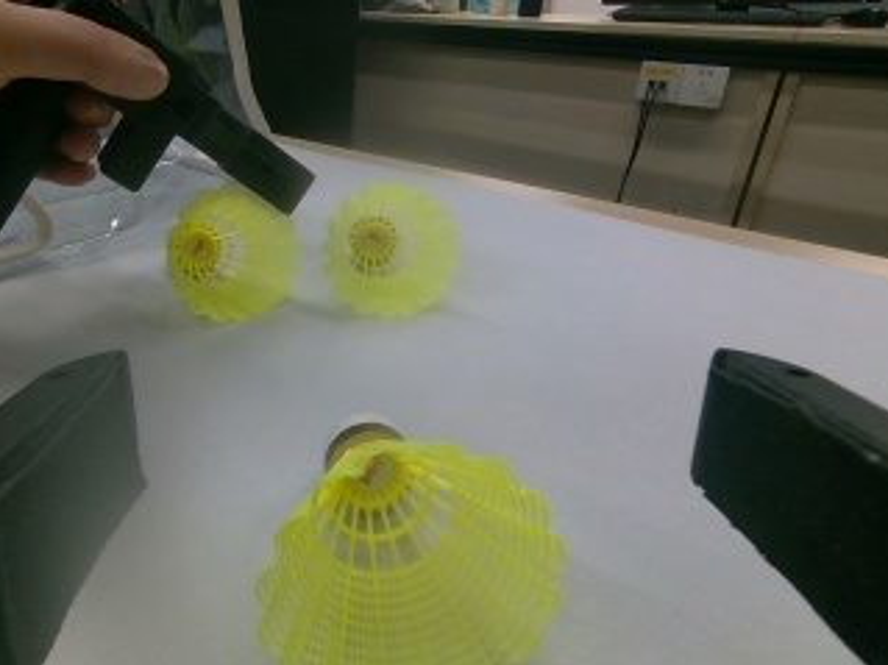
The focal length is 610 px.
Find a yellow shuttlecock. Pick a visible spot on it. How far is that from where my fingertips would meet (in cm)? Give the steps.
Where the fingertips would meet: pixel (408, 368), depth ≈ 11.2 cm
Yellow shuttlecock: pixel (232, 251), depth ≈ 28.5 cm
Ahead = object depth - fingertip depth = 28.5 - 11.2 = 17.3 cm
Right of the fingertips ≈ -6.9 cm
Down from the fingertips ≈ -4.5 cm
Total distance = sqrt(ahead^2 + right^2 + down^2) = sqrt(17.3^2 + (-6.9)^2 + (-4.5)^2) = 19.2 cm
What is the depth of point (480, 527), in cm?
15.6
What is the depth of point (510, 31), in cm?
140.5
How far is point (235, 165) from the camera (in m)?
0.26
